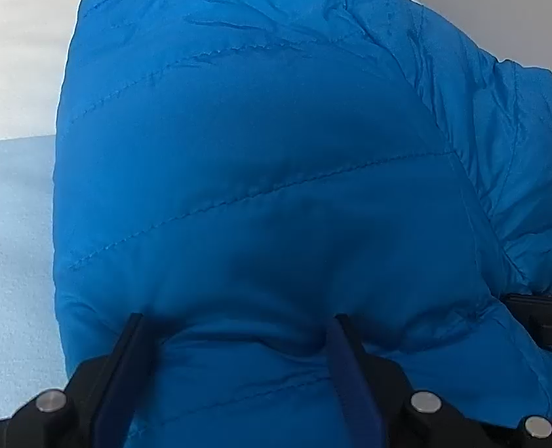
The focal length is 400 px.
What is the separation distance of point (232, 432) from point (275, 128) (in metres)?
0.099

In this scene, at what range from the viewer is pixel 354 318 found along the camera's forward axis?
131 mm

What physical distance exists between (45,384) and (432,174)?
17.7 cm

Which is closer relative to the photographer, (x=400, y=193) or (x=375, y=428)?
(x=375, y=428)

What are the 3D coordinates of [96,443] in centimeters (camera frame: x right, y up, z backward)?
(-3.4, -4.3, -6.5)

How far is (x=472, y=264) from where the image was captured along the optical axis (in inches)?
5.75

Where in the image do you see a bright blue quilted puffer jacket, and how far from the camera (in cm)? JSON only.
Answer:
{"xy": [272, 167], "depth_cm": 13.4}

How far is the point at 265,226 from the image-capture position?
128 millimetres

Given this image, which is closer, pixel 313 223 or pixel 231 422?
pixel 231 422

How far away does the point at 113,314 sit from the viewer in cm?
12.0

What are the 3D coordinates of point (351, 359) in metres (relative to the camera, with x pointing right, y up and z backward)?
(0.020, -0.035, -0.098)

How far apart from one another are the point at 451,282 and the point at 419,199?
1.32 inches

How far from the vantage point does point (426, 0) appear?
1.121 metres

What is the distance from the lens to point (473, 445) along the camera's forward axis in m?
0.063

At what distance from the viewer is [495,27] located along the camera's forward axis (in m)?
0.909

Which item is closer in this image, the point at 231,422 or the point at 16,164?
the point at 231,422

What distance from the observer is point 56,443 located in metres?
0.061

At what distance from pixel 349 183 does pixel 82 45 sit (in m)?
0.154
